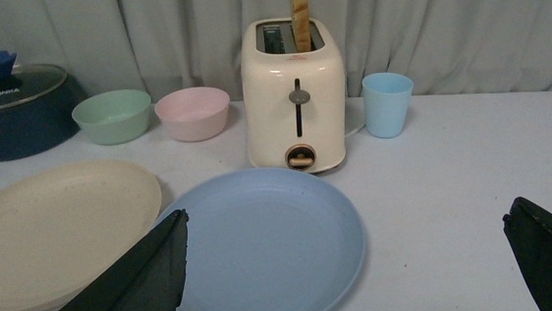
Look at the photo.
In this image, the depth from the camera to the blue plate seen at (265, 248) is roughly 424 mm.
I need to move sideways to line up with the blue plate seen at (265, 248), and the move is 46 mm left.
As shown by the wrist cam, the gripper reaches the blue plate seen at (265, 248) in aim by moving down.
